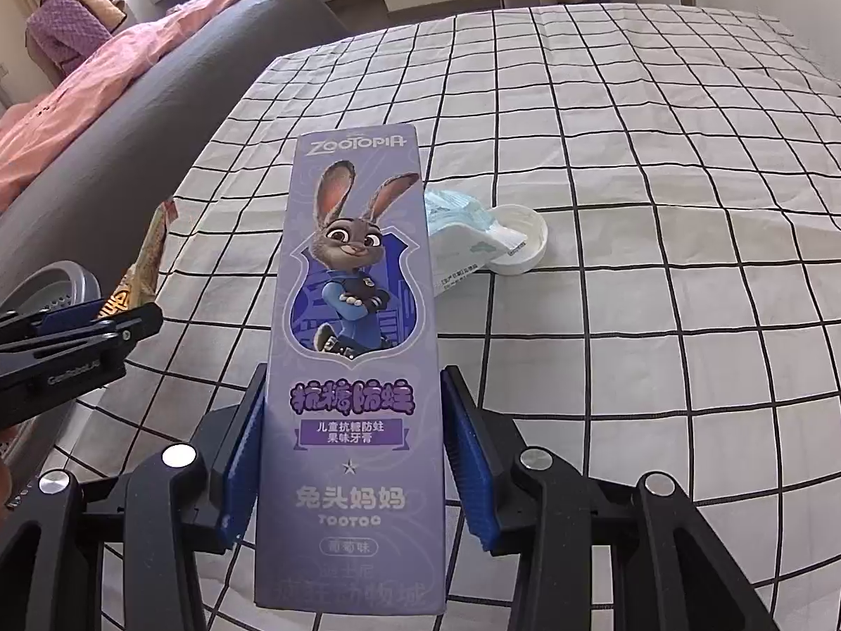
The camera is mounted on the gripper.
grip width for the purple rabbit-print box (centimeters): 4
